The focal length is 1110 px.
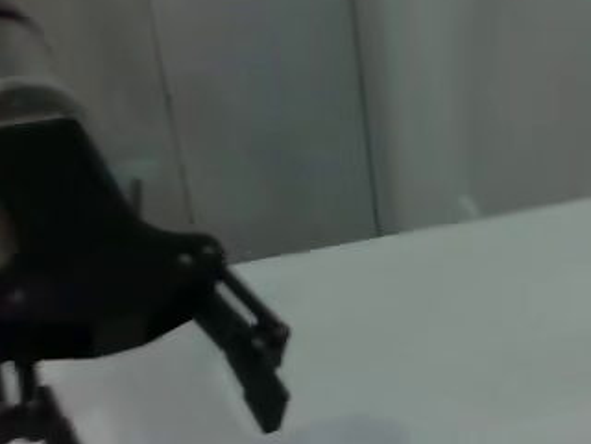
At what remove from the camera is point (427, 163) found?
1.665 metres

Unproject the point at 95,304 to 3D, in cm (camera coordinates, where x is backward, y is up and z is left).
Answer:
(-37.6, -2.7, 6.6)

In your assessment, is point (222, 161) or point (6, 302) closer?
point (6, 302)

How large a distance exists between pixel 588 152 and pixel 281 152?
1.015 meters

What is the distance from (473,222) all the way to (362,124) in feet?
4.011

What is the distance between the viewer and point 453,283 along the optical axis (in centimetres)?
74.8

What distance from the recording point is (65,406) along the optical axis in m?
0.639

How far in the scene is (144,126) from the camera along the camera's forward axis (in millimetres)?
2004

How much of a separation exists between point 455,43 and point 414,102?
241 millimetres

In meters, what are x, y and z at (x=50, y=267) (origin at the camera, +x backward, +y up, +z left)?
(-0.381, -0.015, 0.081)

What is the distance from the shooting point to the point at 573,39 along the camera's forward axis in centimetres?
108.6

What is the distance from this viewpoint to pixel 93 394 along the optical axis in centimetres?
64.7

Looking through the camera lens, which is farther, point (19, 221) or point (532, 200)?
point (532, 200)

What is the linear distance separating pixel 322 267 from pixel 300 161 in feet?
4.223

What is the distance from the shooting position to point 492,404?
0.596 m

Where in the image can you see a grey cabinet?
(56, 23)

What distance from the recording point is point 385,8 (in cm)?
174.9

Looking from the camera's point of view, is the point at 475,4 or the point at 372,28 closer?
the point at 475,4
